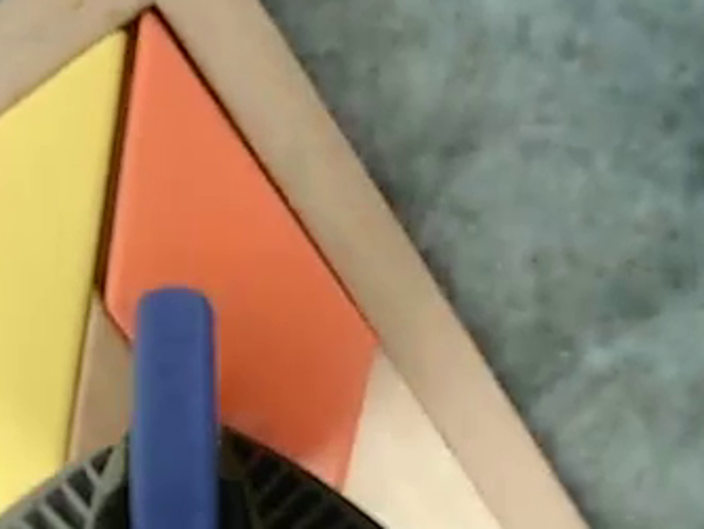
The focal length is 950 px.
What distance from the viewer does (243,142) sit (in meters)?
0.113

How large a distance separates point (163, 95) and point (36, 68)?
0.014 m

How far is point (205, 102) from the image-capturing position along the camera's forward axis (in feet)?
0.362

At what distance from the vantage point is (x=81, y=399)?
0.383ft

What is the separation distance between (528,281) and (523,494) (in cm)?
2.8

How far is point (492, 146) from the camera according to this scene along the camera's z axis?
12.2cm

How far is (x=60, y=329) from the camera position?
11.4 cm

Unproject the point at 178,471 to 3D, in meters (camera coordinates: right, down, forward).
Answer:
(-0.019, 0.022, 0.101)

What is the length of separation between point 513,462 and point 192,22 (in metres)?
0.067

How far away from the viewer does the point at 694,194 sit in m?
0.126

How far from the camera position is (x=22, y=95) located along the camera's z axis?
0.107m

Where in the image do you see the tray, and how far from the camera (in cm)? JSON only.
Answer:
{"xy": [407, 312], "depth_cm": 11.8}

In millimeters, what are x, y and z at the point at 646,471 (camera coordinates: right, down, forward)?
(40, 29, 135)

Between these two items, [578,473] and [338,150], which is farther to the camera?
[578,473]

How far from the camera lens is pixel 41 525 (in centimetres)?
10.2

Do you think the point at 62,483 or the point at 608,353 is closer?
the point at 62,483

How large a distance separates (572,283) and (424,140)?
27 millimetres
